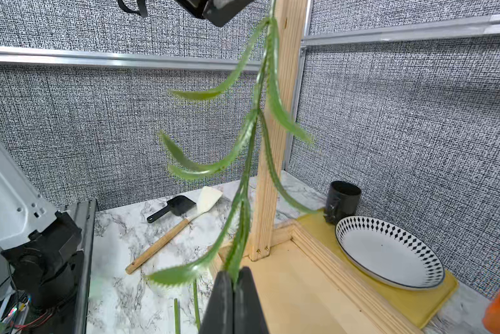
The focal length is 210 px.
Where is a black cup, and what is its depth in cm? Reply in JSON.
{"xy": [344, 193], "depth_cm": 62.9}
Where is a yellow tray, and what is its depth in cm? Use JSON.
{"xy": [420, 304], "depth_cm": 40.8}
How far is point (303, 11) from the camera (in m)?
0.330
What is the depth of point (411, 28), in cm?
49.0
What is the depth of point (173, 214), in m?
0.635
